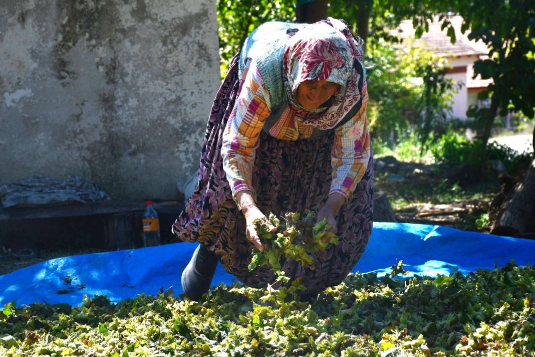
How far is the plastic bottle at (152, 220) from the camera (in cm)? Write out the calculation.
Endpoints: (148, 200), (152, 246)
Physical size: about 39.1 cm
Size in the image = sqrt((152 - 148)^2 + (246 - 200)^2) = 46 px
Focal length: about 610 px
Distance = focal length * physical size / size in the image = 610 * 39.1 / 46 = 518.5 cm
